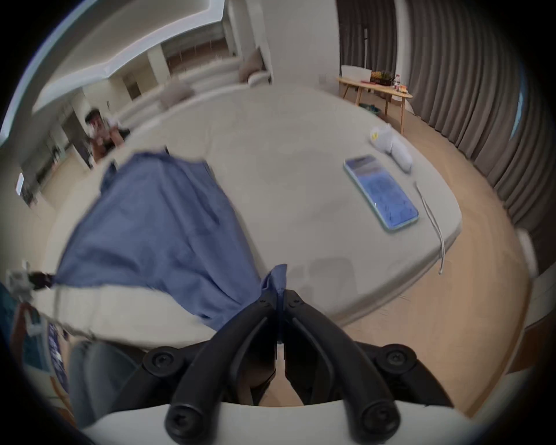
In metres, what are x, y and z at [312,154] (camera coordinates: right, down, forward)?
(0.064, -0.127, 0.288)

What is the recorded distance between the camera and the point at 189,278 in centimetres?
17.3

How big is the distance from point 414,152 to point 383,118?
1910 mm

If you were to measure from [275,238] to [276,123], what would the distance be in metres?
0.321

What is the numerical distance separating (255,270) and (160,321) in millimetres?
154

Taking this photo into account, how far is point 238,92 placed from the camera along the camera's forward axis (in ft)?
2.309

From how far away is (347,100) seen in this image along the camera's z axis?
163.5 cm

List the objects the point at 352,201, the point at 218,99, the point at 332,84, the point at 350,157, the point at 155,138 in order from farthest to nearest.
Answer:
the point at 332,84, the point at 218,99, the point at 155,138, the point at 350,157, the point at 352,201

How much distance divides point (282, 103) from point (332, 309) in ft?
1.970

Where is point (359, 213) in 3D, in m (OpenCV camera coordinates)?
(0.115, -0.013, 0.214)

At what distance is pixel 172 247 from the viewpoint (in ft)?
0.646

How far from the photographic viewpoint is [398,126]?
4.540 feet

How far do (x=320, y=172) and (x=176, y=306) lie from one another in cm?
29.2

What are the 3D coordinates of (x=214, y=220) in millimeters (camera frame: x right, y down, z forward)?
(-90, -4, 224)

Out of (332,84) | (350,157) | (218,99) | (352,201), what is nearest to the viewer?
(352,201)

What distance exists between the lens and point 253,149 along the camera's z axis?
1.039 feet

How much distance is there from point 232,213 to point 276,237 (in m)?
0.071

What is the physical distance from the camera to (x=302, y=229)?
210 millimetres

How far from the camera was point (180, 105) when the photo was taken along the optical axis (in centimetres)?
138.4

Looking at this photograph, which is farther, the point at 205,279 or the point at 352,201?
the point at 352,201

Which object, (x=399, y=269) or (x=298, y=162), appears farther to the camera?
(x=298, y=162)

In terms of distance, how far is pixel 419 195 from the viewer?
218 mm

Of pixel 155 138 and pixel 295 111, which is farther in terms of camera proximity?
pixel 155 138
